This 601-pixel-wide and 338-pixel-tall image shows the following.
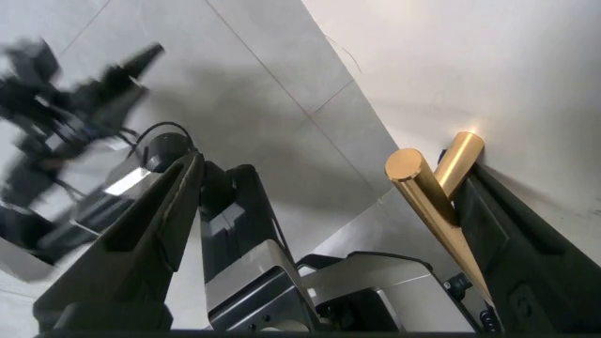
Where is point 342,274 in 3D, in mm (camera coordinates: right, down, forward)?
(103, 262, 767)

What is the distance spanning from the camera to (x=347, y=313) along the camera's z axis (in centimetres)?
72.6

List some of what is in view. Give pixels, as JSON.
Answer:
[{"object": "handle", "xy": [437, 201]}]

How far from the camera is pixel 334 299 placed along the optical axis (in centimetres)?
73.4

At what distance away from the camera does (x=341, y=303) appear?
28.84 inches

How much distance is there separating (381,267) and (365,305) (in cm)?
9.6

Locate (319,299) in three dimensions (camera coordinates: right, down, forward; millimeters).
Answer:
(46, 316, 746)

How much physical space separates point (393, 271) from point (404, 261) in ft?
0.112

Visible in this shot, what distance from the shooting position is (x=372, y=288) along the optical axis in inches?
28.35

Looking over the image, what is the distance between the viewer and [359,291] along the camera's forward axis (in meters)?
0.726

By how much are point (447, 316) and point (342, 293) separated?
0.228 metres

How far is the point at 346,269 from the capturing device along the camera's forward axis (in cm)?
76.8

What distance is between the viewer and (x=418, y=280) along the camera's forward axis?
685 mm

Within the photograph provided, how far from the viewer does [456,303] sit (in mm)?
641
